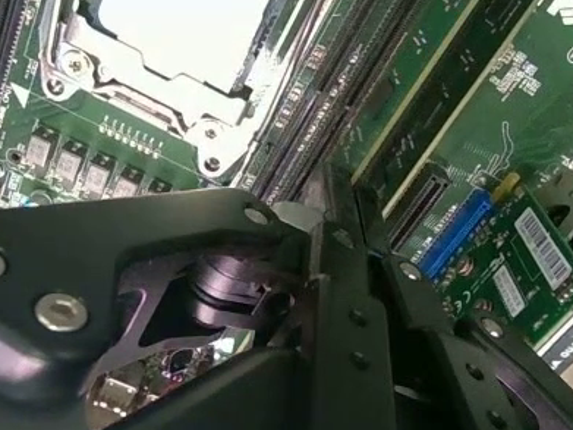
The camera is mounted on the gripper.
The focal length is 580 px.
- larger camera distance point [88, 182] or point [145, 225]: Point [88, 182]
- point [500, 109] z distance from camera: 18.5 centimeters
- point [305, 173] observed depth: 19.9 centimeters
- point [93, 31] depth estimate: 17.5 centimeters
- 3D dist point [500, 109] to point [145, 225]: 13.2 centimeters
